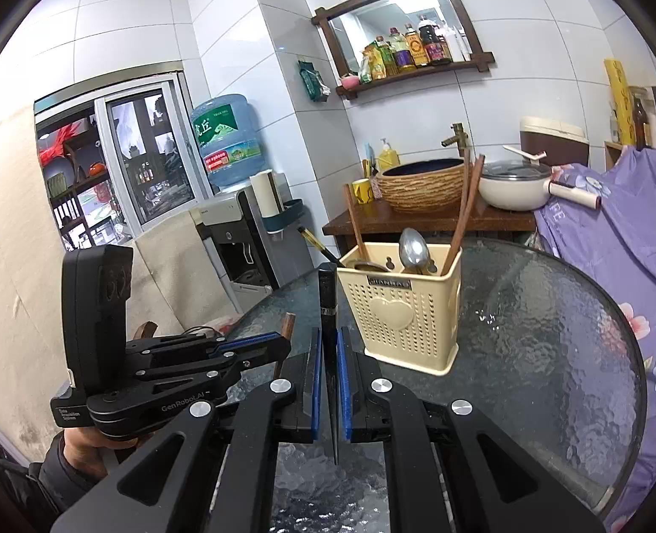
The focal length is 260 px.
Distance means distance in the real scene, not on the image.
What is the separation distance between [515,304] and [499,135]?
902mm

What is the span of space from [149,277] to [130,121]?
2.455 ft

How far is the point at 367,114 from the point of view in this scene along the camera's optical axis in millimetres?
1128

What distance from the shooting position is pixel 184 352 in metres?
0.166

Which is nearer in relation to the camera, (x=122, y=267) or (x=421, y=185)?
(x=122, y=267)

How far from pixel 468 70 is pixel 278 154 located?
0.931 meters

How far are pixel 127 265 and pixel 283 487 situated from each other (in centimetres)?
27.3

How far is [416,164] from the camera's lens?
3.430 feet

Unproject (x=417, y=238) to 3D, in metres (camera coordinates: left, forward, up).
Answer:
(-0.107, 0.299, 0.033)

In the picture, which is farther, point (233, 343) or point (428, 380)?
point (428, 380)

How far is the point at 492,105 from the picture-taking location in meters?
0.790

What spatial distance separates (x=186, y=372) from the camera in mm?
124

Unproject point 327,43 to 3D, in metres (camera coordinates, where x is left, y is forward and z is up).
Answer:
(0.000, 0.971, 1.133)

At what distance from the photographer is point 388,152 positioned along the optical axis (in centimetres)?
112.1

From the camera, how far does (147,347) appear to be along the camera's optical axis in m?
0.157

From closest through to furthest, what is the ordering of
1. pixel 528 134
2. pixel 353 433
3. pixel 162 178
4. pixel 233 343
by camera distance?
pixel 353 433, pixel 233 343, pixel 528 134, pixel 162 178

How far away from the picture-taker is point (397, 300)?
0.277m
